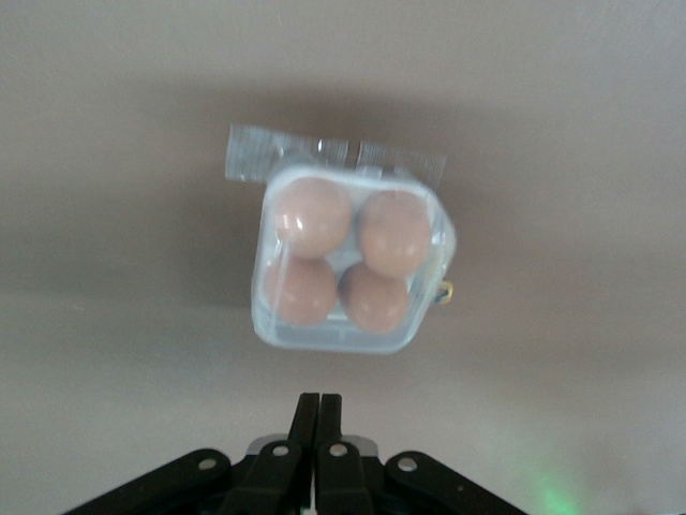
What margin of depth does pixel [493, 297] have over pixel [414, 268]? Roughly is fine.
10 cm.
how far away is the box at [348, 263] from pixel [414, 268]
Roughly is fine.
4 cm.
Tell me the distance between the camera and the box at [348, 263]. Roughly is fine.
25 cm.
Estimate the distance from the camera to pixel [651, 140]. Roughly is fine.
28 cm.
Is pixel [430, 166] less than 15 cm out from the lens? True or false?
False.
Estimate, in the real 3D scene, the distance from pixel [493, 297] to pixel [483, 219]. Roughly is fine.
7 cm.
